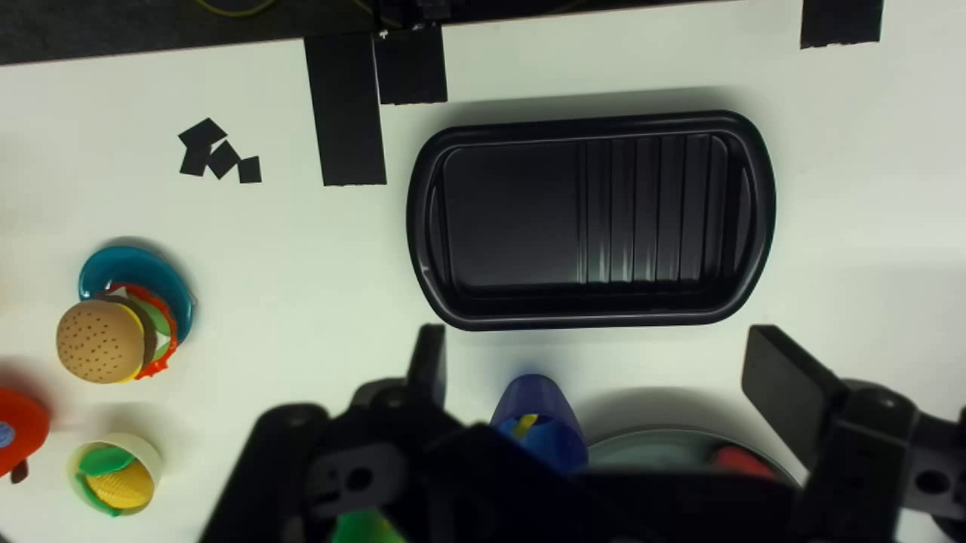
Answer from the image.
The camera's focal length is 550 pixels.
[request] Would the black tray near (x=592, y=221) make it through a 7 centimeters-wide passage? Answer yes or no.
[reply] no
